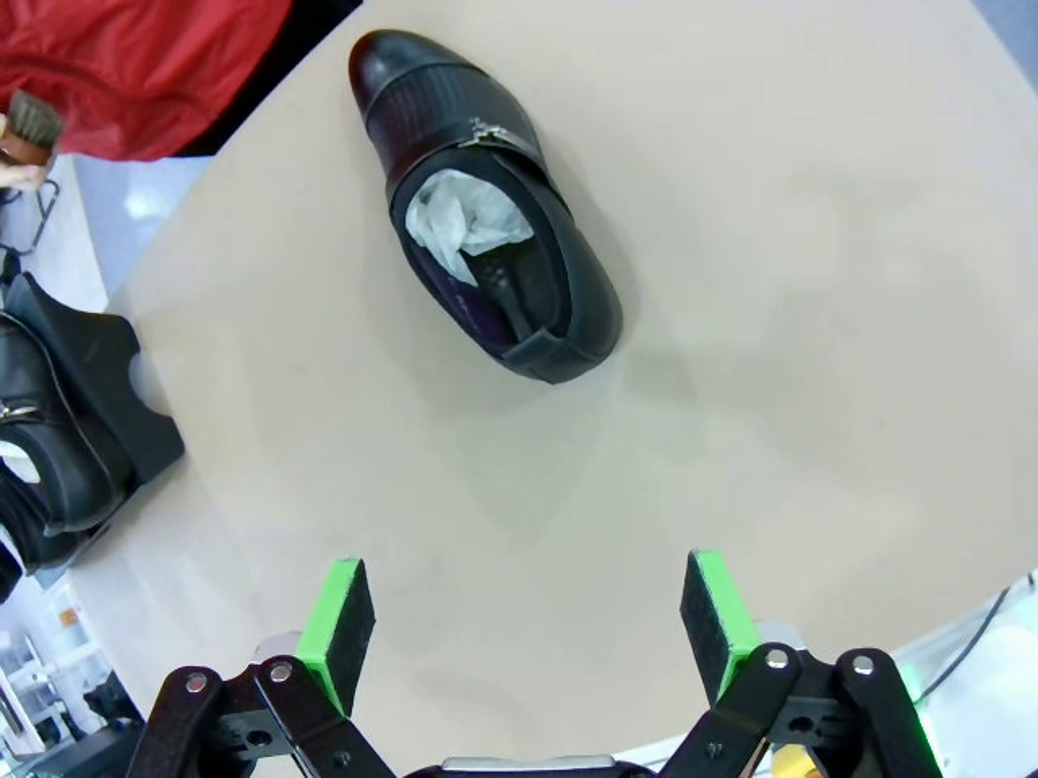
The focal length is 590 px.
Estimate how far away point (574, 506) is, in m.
0.377
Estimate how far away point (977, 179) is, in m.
0.253
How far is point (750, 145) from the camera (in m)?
0.302
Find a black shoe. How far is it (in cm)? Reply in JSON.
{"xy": [549, 331], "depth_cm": 27.8}
